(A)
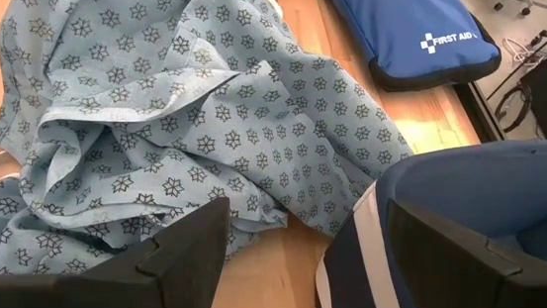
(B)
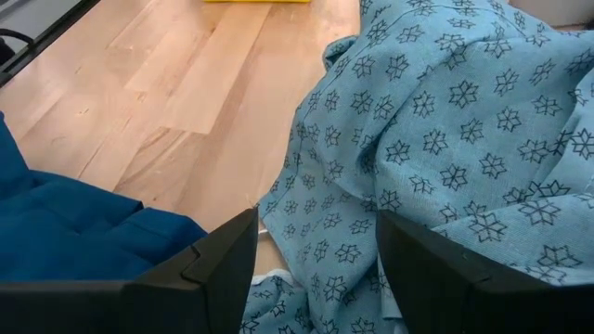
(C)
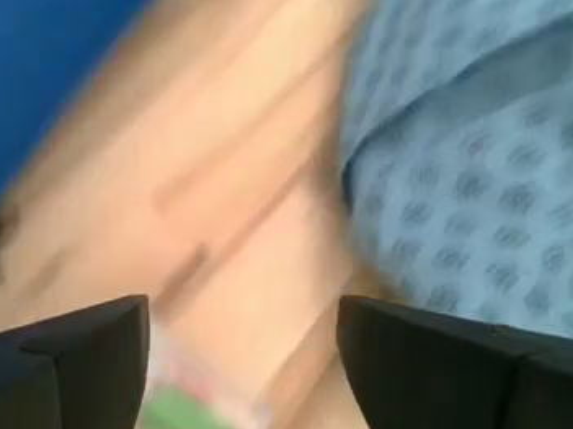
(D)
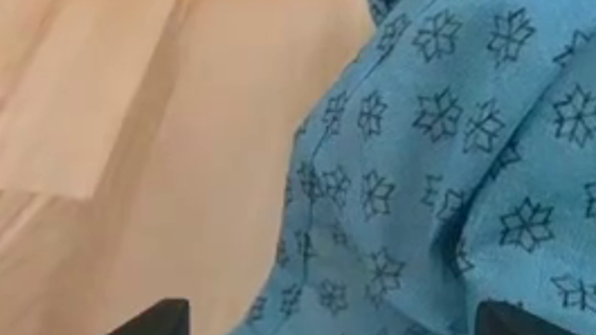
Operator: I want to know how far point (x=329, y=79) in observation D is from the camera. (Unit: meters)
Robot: 0.267 metres
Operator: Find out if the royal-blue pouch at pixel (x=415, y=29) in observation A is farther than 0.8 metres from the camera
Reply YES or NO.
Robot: NO
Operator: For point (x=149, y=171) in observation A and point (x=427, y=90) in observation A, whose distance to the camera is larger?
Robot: point (x=427, y=90) in observation A
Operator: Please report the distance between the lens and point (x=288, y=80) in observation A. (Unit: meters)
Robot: 0.215 metres
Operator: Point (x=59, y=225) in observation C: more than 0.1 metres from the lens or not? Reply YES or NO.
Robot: YES
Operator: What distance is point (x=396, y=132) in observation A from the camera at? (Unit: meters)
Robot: 0.213 metres
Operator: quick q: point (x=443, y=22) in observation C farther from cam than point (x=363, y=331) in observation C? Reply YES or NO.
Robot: YES
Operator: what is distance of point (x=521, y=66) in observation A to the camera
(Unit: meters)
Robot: 2.120 metres
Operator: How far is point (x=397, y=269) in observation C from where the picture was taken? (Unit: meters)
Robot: 0.199 metres
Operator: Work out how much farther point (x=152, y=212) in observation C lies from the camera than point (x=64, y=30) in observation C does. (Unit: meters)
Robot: 0.029 metres
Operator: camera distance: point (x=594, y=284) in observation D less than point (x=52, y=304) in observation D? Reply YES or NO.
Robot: YES
